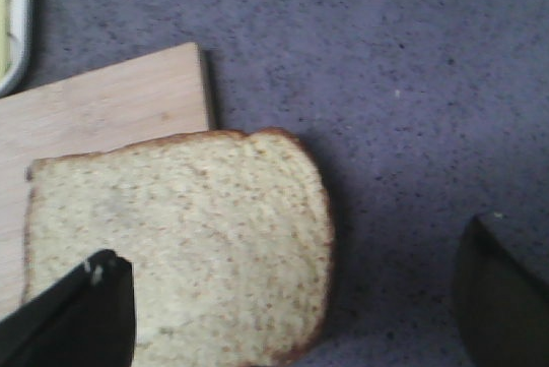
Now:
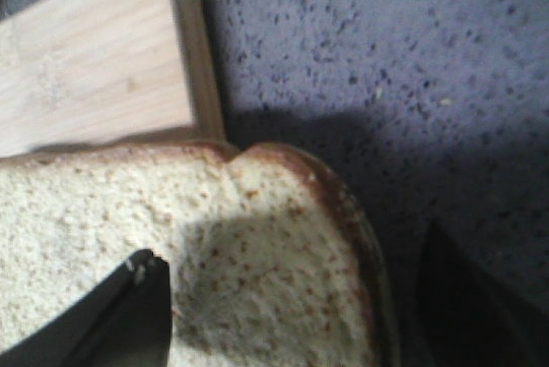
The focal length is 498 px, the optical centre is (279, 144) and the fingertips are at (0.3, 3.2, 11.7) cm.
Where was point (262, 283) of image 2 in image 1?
[266, 197]
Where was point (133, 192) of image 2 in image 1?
[181, 160]
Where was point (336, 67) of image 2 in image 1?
[291, 113]
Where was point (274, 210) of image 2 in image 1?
[275, 158]
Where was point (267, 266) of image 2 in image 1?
[269, 187]
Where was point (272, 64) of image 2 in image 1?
[252, 113]
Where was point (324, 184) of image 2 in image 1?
[302, 144]
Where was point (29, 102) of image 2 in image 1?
[69, 132]
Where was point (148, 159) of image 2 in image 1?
[195, 139]
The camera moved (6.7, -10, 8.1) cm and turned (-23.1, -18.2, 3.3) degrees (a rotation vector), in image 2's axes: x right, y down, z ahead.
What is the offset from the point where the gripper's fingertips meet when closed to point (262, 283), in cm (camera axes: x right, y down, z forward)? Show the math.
Same point in image 1: (266, 197)
Lens distortion: small
Without the rotation = (266, 197) rotated by (23.1, 18.2, -3.3) degrees = (431, -17)
Disparity in y = -17 - 283 = -300 px
Pixels from centre = -17 - 144 = -161 px
Depth = (focal length * move down - pixels from centre * move ahead) / disparity = (498 * (-10) - (-161) * 8.1) / (-300) = (-4980 - (-1304.1)) / (-300) = -3675.9 / (-300) = 12.3 cm
Right of the camera = (x - centre x) * depth / focal length = (262 - 279) * 12.3 / 498 = -0.4 cm
Down from the camera = (y - centre y) * depth / focal length = (283 - 144) * 12.3 / 498 = 3.4 cm
Offset = (right, down, depth) - fingertips = (-0.4, 3.4, 12.3) - (0.3, 3.2, 11.7) = (-0.7, 0.2, 0.6) cm
Between the fingers? maybe
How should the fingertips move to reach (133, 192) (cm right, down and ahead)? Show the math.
Same point in image 1: (181, 160)
Lens distortion: small
Without the rotation = (181, 160) rotated by (23.1, 18.2, -3.3) degrees = (337, -49)
Disparity in y = -49 - 192 = -241 px
Pixels from centre = -49 - 144 = -193 px
Depth = (focal length * move down - pixels from centre * move ahead) / disparity = (498 * (-10) - (-193) * 8.1) / (-241) = (-4980 - (-1563.3)) / (-241) = -3416.7 / (-241) = 14.2 cm
Right of the camera = (x - centre x) * depth / focal length = (133 - 279) * 14.2 / 498 = -4.2 cm
Down from the camera = (y - centre y) * depth / focal length = (192 - 144) * 14.2 / 498 = 1.4 cm
Offset = (right, down, depth) - fingertips = (-4.2, 1.4, 14.2) - (0.3, 3.2, 11.7) = (-4.5, -1.8, 2.5) cm
Between the fingers? no
